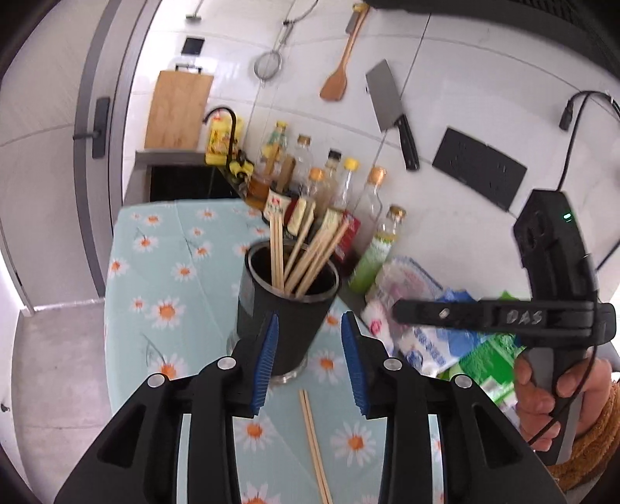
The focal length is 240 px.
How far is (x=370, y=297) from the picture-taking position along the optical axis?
1.569 ft

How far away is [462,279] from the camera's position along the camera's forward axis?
1.249 feet

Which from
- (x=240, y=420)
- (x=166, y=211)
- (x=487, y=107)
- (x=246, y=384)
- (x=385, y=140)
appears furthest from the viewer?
(x=166, y=211)

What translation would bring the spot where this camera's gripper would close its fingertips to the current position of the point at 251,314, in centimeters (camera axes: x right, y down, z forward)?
(-6.1, 2.1, 10.5)

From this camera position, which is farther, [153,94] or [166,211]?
[153,94]

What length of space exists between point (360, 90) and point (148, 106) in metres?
0.860

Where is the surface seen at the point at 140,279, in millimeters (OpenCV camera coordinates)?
(-306, 36, 350)

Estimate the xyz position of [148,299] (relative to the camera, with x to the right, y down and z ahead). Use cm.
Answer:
(-27.0, 6.6, 32.5)

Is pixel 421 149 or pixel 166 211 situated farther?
pixel 166 211

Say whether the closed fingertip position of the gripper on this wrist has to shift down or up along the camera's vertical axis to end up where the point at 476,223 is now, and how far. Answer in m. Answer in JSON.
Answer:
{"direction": "up", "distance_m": 0.099}

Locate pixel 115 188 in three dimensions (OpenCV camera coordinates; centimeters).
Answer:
(-92.0, -33.2, 80.8)

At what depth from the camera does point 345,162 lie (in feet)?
1.628

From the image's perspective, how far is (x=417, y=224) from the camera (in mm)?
448

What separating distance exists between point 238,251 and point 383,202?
0.336m

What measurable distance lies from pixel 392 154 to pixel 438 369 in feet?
1.434

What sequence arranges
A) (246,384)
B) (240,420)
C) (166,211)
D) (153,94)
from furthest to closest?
(153,94)
(166,211)
(240,420)
(246,384)

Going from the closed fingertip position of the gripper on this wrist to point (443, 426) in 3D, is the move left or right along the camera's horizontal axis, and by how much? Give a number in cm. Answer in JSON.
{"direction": "right", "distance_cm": 4.4}

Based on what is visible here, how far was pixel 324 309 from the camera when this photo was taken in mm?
238

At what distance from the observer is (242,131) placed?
1003 millimetres

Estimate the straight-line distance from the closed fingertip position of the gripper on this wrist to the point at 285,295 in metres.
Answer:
0.085

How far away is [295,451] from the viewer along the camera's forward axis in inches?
8.64

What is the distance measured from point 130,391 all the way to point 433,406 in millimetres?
323

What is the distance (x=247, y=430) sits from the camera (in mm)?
225

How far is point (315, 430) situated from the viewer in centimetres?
25.0

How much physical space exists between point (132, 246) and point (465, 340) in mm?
657

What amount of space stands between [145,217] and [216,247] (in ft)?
0.747

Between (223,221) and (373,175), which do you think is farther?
(223,221)
